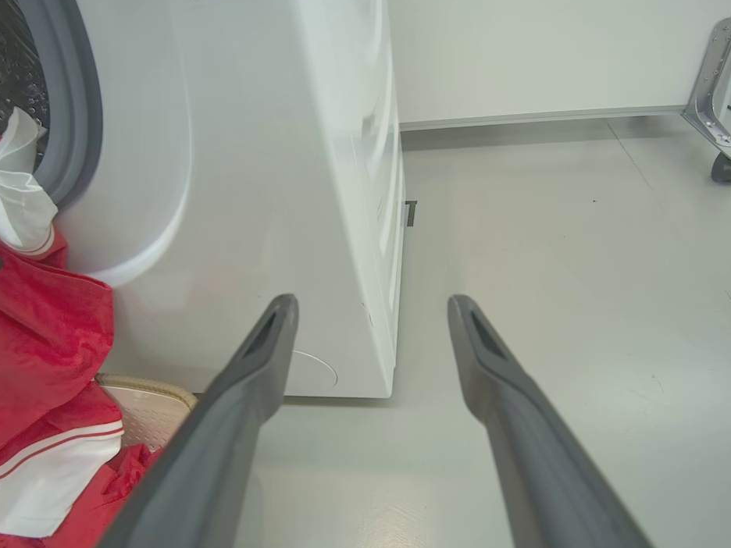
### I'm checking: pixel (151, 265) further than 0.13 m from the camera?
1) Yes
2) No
1

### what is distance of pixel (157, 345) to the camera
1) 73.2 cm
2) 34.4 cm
2

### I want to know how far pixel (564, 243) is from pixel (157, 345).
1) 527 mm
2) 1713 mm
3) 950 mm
1

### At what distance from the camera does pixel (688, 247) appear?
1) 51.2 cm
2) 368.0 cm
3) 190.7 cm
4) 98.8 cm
1

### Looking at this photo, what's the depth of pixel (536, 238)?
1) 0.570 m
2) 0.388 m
1

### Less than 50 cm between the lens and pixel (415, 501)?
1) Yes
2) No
1

